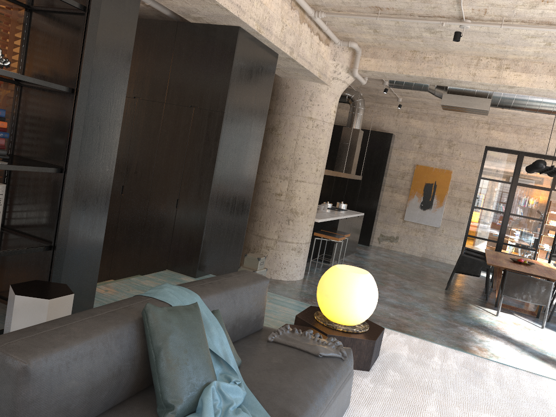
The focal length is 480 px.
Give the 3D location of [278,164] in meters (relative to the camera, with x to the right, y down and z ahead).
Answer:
(0.00, -0.66, 7.27)

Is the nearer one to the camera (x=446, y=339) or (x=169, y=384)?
(x=169, y=384)

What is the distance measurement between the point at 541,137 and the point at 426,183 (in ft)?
9.35

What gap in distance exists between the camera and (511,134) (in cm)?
1178

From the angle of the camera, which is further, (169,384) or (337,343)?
(337,343)

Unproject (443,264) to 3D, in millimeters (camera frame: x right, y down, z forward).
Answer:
(4146, 1409, 12074)

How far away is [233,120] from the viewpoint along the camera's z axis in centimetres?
499

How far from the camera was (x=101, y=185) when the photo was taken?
339 cm

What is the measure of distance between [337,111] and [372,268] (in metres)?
5.37

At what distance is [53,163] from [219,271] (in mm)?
2562

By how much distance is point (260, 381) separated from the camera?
212 cm

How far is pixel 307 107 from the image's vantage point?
7150mm

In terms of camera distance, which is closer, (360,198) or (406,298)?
(406,298)

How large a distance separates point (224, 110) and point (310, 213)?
309 centimetres

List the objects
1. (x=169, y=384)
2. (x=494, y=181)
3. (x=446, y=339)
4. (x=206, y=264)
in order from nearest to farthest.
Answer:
(x=169, y=384) < (x=206, y=264) < (x=446, y=339) < (x=494, y=181)

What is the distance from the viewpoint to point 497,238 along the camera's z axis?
12.2 meters

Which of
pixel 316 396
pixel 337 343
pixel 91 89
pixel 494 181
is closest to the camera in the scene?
pixel 316 396

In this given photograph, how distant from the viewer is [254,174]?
5741 millimetres

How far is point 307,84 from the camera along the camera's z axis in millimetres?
7091

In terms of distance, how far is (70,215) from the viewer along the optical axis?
3.18 metres

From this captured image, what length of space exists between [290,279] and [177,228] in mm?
2898

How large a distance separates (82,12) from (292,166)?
4.46 metres

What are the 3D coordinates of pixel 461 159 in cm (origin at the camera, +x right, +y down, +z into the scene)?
(467, -123, 1223)
